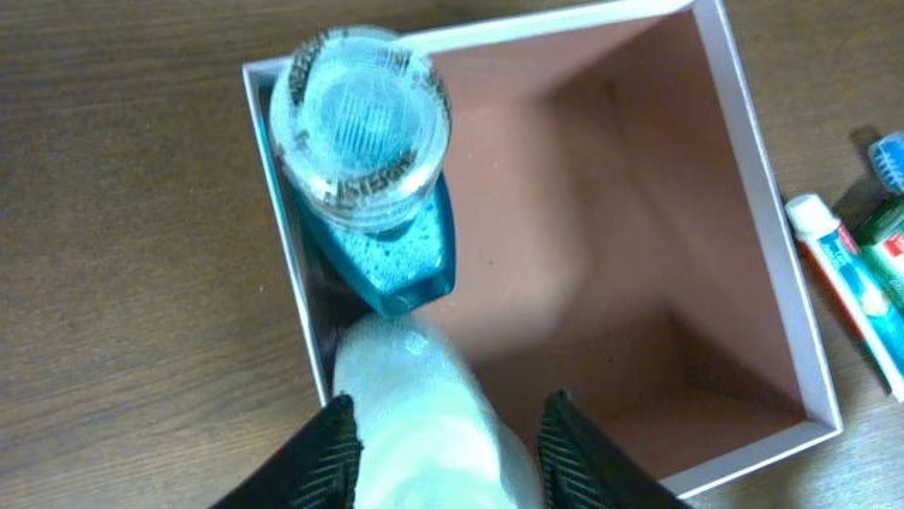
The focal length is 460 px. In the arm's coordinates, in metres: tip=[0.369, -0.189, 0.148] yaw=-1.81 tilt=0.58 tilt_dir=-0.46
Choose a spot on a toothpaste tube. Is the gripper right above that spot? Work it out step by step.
Toothpaste tube: pixel (877, 318)
Going straight down, the gripper lands at: (409, 347)
Gap right in the image: about 0.287 m
Gap up in the image: about 0.018 m
Image right, in the arm's axes = (cos(yaw), sin(yaw)) = (cos(-1.81), sin(-1.81)) = (-0.237, -0.972)
Image up, in the arm's axes = (-sin(yaw), cos(yaw)) = (0.972, -0.237)
Move = gap right * image right + gap up * image up = 0.287 * (-0.237, -0.972) + 0.018 * (0.972, -0.237) = (-0.051, -0.283) m
Target = tip + move = (0.369, -0.189) + (-0.051, -0.283) = (0.318, -0.472) m
Length of the move = sqrt((-0.051)^2 + (-0.283)^2) = 0.288 m
Lined up (within 0.02 m)? 0.288 >= 0.02, so no
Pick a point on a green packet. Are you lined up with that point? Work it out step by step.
Green packet: pixel (880, 232)
Going straight down, the gripper lands at: (409, 347)
Gap right in the image: about 0.286 m
Gap up in the image: about 0.071 m
Image right, in the arm's axes = (cos(yaw), sin(yaw)) = (cos(-1.81), sin(-1.81)) = (-0.237, -0.972)
Image up, in the arm's axes = (-sin(yaw), cos(yaw)) = (0.972, -0.237)
Move = gap right * image right + gap up * image up = 0.286 * (-0.237, -0.972) + 0.071 * (0.972, -0.237) = (0.001, -0.295) m
Target = tip + move = (0.369, -0.189) + (0.001, -0.295) = (0.370, -0.484) m
Length of the move = sqrt(0.001^2 + (-0.295)^2) = 0.295 m
Lined up (within 0.02 m)? 0.295 >= 0.02, so no
